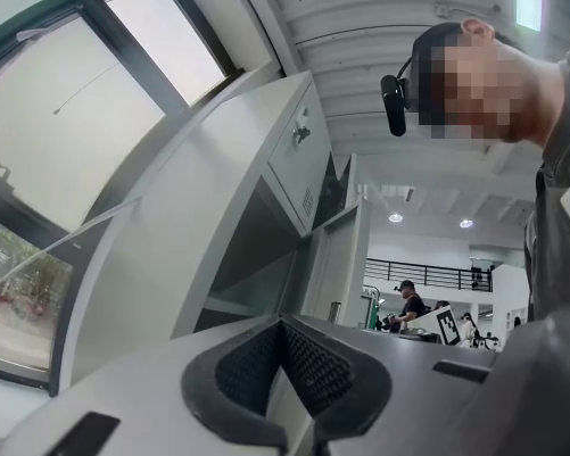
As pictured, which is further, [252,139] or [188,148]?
[188,148]

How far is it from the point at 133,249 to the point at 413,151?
2260mm

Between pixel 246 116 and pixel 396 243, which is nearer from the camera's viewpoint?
pixel 246 116

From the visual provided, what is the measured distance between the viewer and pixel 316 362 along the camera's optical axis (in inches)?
2.81

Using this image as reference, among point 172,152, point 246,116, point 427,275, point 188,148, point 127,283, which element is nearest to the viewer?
point 127,283

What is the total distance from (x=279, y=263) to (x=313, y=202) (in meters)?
0.212

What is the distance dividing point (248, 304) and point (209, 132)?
0.509 m

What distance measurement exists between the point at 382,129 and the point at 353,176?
1366 millimetres

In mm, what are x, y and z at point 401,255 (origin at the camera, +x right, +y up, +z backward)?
(4385, -1023, -5806)

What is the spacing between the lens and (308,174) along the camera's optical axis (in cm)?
47.3

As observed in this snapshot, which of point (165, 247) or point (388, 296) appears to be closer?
point (165, 247)

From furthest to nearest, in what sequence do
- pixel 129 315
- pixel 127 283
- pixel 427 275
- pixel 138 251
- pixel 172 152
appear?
pixel 427 275, pixel 172 152, pixel 138 251, pixel 127 283, pixel 129 315

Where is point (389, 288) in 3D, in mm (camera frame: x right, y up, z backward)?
(3891, -2225, -5672)

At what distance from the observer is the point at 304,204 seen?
459 mm

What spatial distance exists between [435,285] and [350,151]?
630.3cm

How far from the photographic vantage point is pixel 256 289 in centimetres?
46.9

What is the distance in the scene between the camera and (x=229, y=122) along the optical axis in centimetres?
41.6

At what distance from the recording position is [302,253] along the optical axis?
1.481ft

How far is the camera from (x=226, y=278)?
1.685 feet

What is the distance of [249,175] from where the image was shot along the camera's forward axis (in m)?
0.251

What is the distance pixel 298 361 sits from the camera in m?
0.084

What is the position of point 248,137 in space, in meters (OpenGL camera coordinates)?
(-0.069, 0.177, -0.306)

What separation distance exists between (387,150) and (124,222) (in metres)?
2.176
